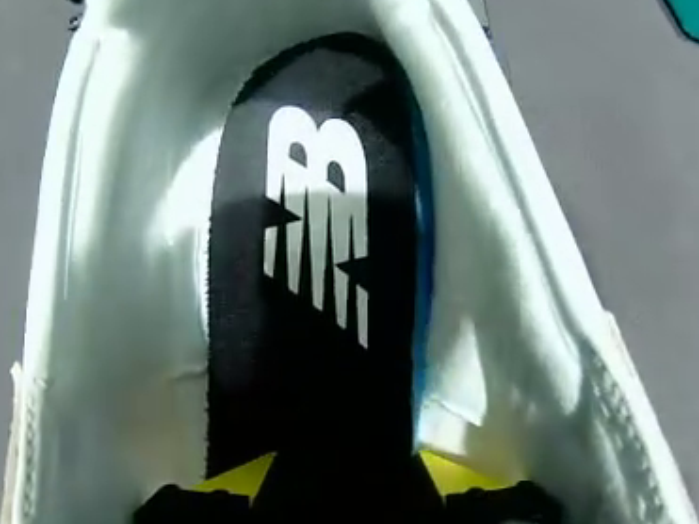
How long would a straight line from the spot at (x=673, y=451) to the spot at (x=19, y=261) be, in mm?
About 322 mm.
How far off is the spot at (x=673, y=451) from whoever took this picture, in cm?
About 13.3 cm.
